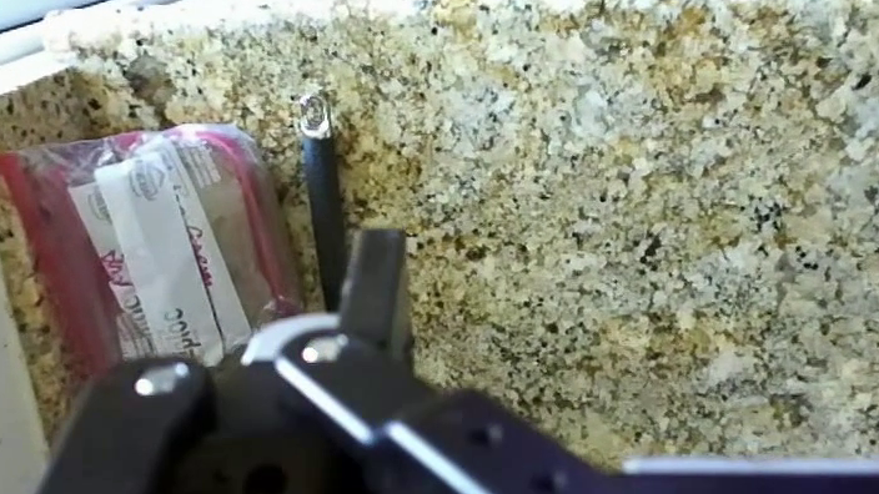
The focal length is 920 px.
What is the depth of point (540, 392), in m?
0.696
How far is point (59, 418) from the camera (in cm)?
62.6
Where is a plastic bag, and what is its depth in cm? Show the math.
Pixel: (146, 205)
Endpoints: (39, 274), (281, 220)
Span in pixels = √((281 − 39)² + (274 − 220)²) = 248 px
True span ≈ 15.7 cm
Depth = focal length × true span / span in pixels = 920 × 15.7 / 248 = 58.2 cm
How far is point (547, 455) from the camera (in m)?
0.090
